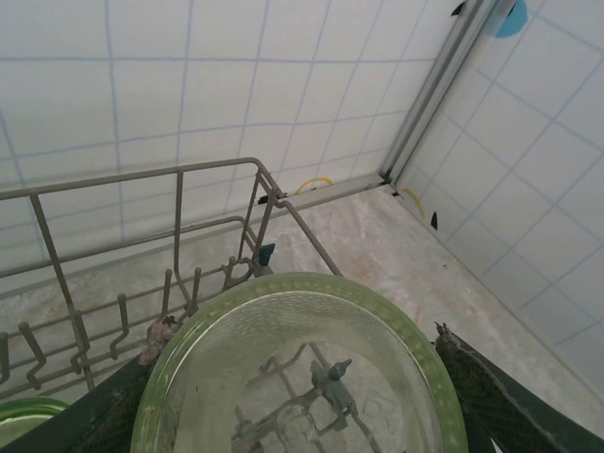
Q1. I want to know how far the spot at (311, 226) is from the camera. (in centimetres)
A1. 49.6 centimeters

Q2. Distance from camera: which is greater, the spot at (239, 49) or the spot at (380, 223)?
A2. the spot at (380, 223)

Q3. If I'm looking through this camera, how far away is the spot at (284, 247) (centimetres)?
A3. 45.9 centimeters

